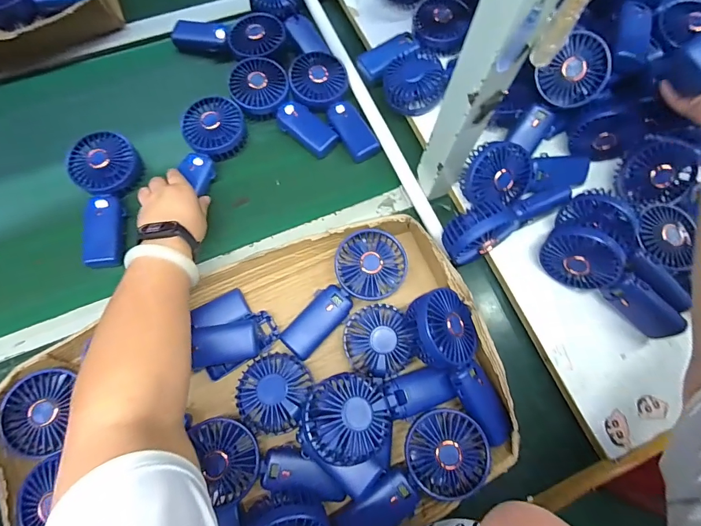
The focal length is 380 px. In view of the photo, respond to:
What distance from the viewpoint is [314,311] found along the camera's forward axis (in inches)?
18.26

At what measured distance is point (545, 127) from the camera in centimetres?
50.4

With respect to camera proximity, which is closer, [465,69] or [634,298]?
[465,69]

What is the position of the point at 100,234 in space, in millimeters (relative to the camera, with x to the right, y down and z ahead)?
(-323, -37, 494)

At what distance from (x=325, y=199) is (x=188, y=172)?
0.192 metres

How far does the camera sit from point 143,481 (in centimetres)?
23.7

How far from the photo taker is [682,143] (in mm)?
480

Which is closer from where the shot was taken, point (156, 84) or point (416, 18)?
point (416, 18)

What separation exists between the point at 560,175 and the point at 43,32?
77.0cm

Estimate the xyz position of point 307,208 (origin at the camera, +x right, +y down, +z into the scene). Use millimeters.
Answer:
(-62, -79, 551)

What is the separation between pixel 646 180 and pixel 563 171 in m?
0.113

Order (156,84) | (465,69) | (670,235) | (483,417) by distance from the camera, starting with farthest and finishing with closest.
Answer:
(156,84), (670,235), (483,417), (465,69)

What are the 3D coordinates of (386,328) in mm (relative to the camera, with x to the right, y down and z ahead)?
(41, 76, 442)

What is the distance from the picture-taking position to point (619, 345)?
471 mm

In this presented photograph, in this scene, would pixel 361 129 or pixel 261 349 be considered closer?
pixel 261 349

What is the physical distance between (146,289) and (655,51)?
0.667m

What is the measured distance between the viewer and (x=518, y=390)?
489 millimetres

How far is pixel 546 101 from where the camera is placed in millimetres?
498

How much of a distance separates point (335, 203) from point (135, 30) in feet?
1.437

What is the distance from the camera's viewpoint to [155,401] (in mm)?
301

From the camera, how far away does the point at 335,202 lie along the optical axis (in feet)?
1.829

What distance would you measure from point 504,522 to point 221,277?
449mm

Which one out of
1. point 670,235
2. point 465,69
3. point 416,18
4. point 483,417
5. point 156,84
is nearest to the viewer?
point 465,69
